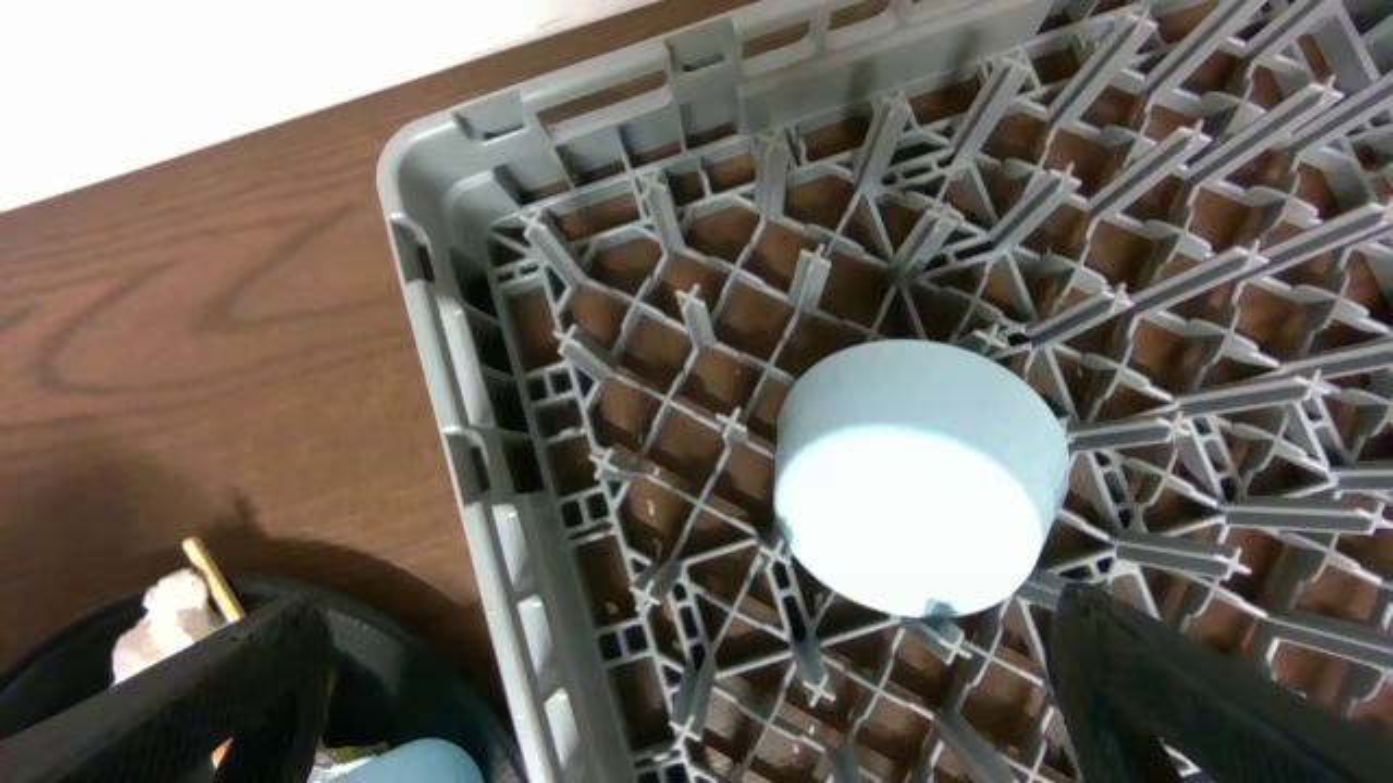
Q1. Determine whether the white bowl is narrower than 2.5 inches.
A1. no

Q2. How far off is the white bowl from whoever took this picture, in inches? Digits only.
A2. 9.8

